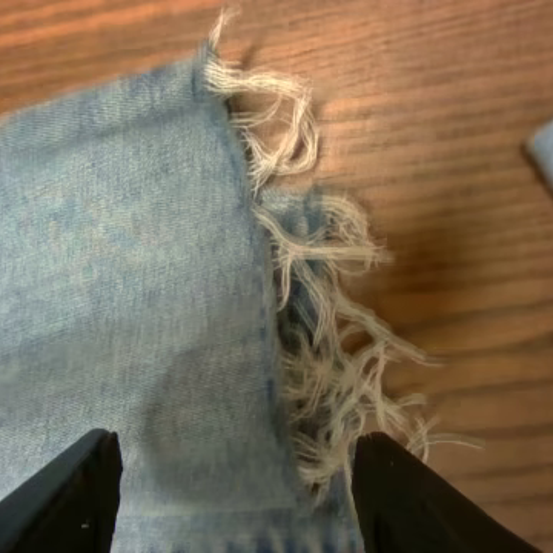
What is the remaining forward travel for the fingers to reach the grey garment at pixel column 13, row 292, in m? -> Approximately 0.063m.
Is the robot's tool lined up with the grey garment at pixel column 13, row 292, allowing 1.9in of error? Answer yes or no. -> No.
